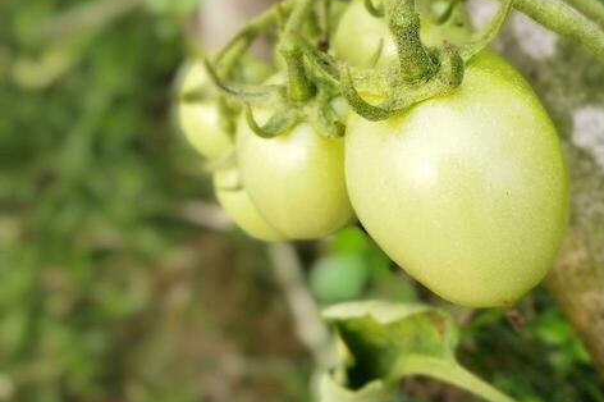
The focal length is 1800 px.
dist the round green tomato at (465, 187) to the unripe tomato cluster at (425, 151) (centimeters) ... 1
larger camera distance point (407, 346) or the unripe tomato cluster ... point (407, 346)
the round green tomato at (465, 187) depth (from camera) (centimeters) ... 37
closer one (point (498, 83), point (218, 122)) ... point (498, 83)
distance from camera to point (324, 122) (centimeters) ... 40
